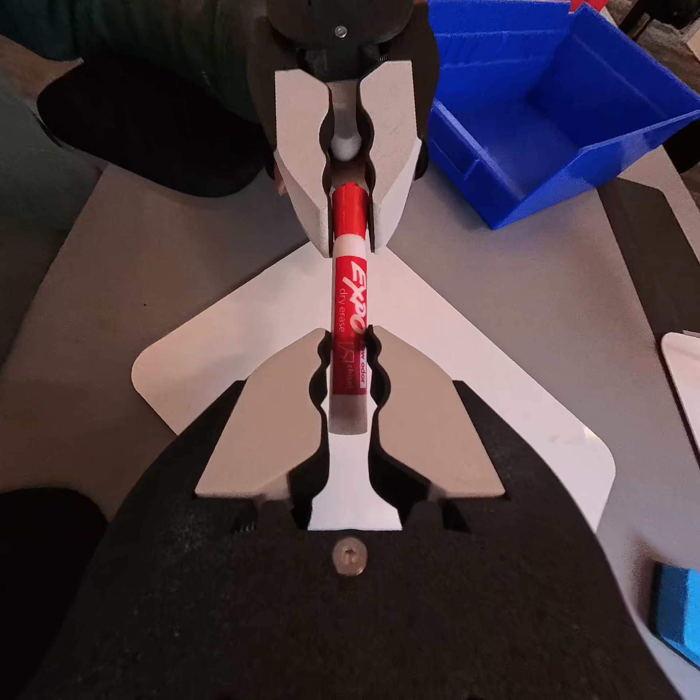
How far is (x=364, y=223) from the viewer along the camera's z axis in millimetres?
144

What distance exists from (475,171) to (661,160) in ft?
1.50

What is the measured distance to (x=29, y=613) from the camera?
0.13 metres

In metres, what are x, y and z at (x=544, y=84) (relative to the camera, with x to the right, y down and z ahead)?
(0.291, -0.397, 0.439)

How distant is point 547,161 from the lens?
0.41 meters

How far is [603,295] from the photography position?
33.0cm

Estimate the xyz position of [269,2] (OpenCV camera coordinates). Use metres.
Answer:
(-0.040, -0.171, 0.145)

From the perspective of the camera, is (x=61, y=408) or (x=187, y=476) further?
(x=61, y=408)

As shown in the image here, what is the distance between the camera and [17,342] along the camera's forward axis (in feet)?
0.61

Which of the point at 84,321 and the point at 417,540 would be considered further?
the point at 84,321

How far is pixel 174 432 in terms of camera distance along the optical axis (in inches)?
7.31

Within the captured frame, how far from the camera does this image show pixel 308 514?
183mm

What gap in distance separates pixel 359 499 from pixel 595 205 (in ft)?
1.58

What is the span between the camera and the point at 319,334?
0.391 ft

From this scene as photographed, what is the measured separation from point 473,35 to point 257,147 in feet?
0.91

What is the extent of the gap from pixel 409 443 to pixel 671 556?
31.2 centimetres

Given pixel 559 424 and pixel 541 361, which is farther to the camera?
pixel 541 361
